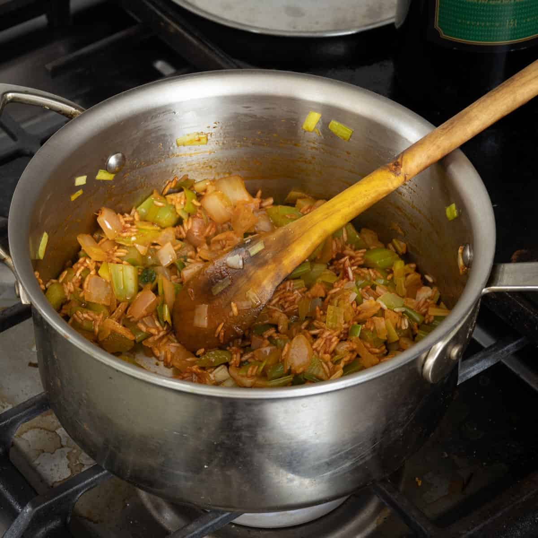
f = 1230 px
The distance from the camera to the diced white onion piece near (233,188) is 602 mm.
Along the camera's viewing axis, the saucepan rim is 563 mm out.
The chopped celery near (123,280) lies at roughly 576 mm from the camera.
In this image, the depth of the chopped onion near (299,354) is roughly 539 mm.
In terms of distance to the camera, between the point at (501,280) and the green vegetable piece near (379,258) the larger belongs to the green vegetable piece near (379,258).
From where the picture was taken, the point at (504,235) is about 591 mm away.
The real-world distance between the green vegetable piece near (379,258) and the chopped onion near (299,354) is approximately 76 mm.
